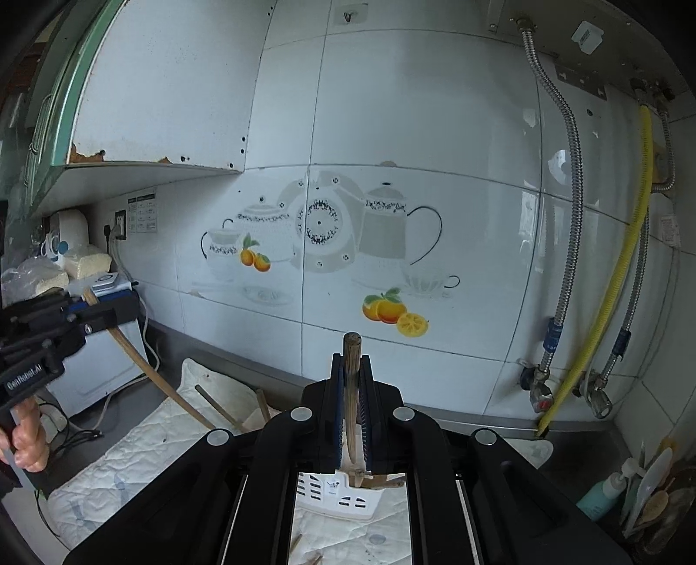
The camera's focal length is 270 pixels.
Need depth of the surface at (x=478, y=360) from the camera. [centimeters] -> I'd estimate 36.3 cm.
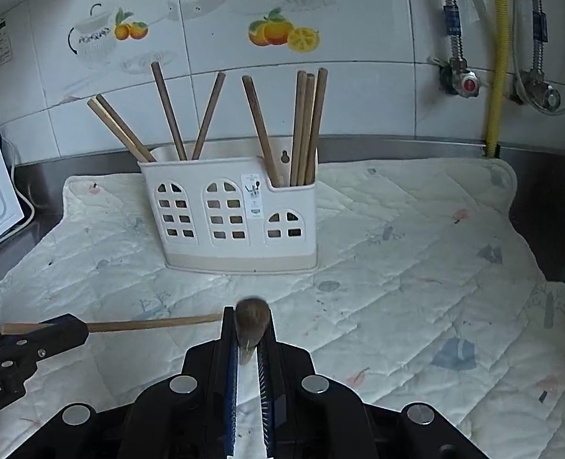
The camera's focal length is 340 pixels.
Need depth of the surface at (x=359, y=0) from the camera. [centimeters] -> I'd estimate 38.7 cm.
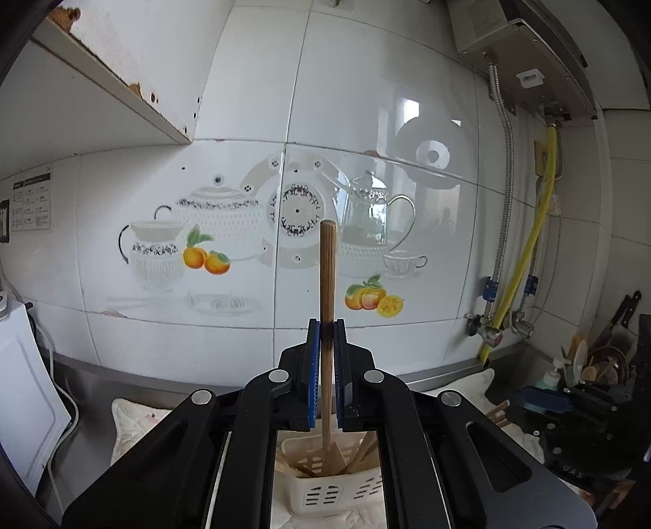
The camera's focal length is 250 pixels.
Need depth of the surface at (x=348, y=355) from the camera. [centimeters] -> I'd estimate 9.2 cm.
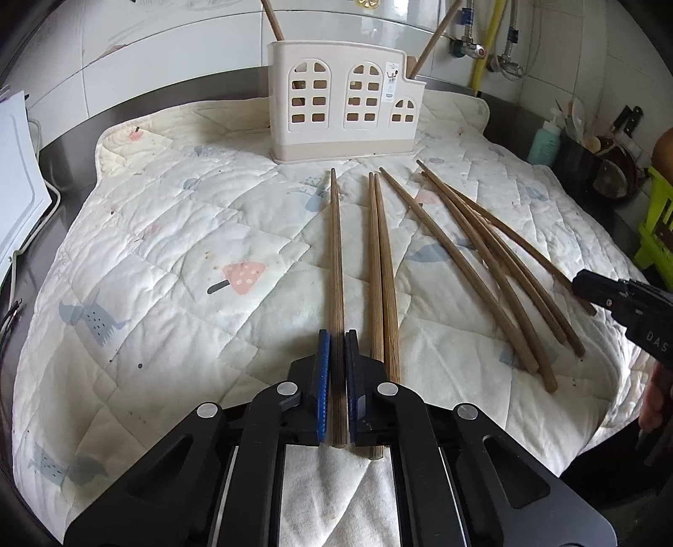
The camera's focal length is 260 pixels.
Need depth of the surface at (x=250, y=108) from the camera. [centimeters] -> I'd estimate 32.0 cm.
